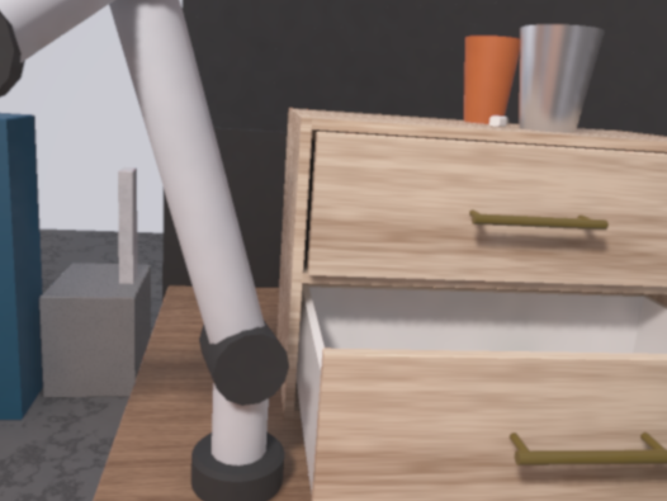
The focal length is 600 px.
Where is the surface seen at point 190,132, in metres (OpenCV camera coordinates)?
(-0.104, -0.086, 0.435)

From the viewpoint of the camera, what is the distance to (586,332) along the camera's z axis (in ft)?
2.53

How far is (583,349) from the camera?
778 millimetres

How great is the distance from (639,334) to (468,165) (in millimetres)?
365

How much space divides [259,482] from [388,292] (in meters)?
0.28

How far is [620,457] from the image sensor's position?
0.48 metres

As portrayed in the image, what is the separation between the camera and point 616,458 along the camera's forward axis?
0.48 metres

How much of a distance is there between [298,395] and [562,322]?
1.134ft

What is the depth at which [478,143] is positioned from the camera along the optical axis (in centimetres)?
60.0

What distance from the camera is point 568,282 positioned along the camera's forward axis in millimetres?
652

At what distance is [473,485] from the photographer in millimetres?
516

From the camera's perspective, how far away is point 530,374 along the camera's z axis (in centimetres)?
49.5

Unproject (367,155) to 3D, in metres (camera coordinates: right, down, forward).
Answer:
(0.033, -0.094, 0.589)

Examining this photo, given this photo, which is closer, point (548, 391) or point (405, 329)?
point (548, 391)

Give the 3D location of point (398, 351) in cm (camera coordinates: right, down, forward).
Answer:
(5.2, 8.1, 48.2)

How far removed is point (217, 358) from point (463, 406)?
0.20 meters

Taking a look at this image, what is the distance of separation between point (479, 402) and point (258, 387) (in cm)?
18.3

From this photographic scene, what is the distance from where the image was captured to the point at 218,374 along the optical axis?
48.3 cm

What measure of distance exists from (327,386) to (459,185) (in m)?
0.26
